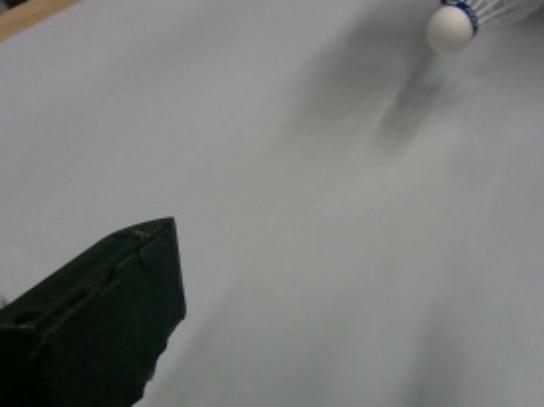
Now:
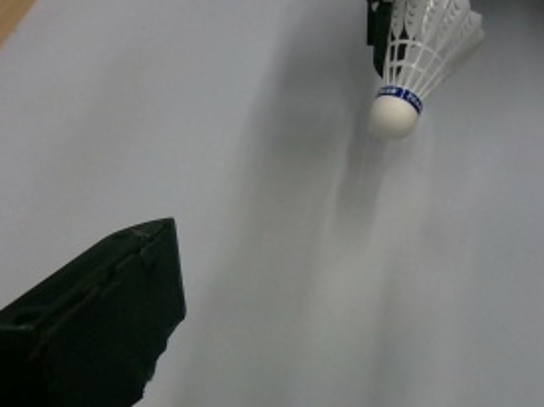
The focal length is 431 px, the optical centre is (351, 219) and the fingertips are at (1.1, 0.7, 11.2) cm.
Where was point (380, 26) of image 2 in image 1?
out of view
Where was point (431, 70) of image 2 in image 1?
out of view
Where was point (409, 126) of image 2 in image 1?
[464, 40]
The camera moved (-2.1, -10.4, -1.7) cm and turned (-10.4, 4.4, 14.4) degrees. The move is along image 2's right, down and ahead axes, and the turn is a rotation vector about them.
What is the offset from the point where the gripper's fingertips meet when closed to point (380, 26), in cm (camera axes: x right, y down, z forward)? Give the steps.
In image 1: out of view, so can't triangulate
Depth by eye ≈ 23.9 cm
Right of the camera = (x − centre x) × depth / focal length = (380 − 351) × 23.9 / 431 = 1.6 cm
Down from the camera = (y − centre y) × depth / focal length = (26 − 219) × 23.9 / 431 = -10.7 cm
Offset = (right, down, depth) − fingertips = (1.6, -10.7, 23.9) − (1.1, 0.7, 11.2) = (0.5, -11.4, 12.7) cm
Between the fingers? no
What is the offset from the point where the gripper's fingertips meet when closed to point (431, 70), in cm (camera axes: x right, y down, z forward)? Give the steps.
In image 1: out of view, so can't triangulate
Depth by eye ≈ 23.3 cm
Right of the camera = (x − centre x) × depth / focal length = (431 − 351) × 23.3 / 431 = 4.3 cm
Down from the camera = (y − centre y) × depth / focal length = (70 − 219) × 23.3 / 431 = -8.1 cm
Offset = (right, down, depth) − fingertips = (4.3, -8.1, 23.3) − (1.1, 0.7, 11.2) = (3.2, -8.8, 12.1) cm
Between the fingers? no
